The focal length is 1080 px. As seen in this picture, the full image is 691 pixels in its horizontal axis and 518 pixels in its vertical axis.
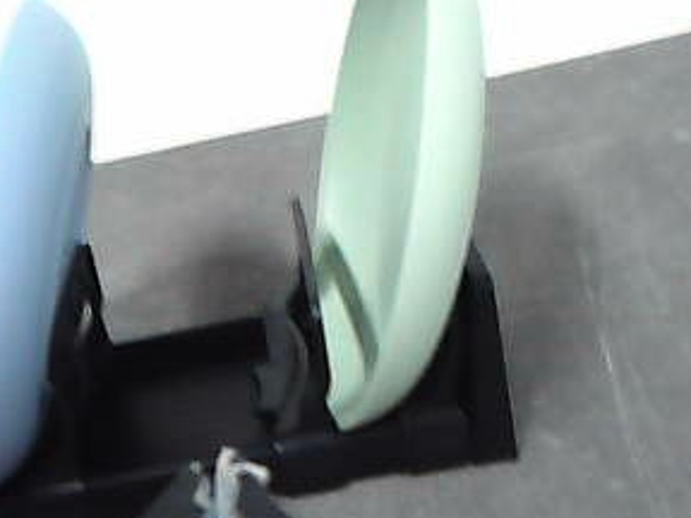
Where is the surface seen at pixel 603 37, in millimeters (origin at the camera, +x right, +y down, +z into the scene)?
(179, -155, 789)

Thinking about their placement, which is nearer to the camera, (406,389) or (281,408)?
(406,389)

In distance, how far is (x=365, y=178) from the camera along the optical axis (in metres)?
0.51

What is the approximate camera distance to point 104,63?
2.467ft

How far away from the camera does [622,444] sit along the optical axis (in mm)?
417

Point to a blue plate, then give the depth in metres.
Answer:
(17,248), 0.344 metres

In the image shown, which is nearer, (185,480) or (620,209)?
(185,480)

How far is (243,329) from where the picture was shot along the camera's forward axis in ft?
1.65

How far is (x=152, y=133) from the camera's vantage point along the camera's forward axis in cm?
77.9

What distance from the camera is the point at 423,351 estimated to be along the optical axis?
363 mm

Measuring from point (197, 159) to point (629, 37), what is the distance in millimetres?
315

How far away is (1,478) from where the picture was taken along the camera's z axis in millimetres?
395

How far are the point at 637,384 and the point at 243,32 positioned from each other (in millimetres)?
416

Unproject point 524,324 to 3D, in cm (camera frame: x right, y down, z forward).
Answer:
(8.0, 3.0, 50.0)

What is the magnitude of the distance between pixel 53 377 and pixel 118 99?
406 mm

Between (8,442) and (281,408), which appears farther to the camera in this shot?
(281,408)

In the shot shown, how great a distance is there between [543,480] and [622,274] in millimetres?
149

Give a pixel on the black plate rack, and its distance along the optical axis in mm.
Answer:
[161, 416], 476 mm

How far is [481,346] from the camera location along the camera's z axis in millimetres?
395

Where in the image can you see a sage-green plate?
(404, 169)
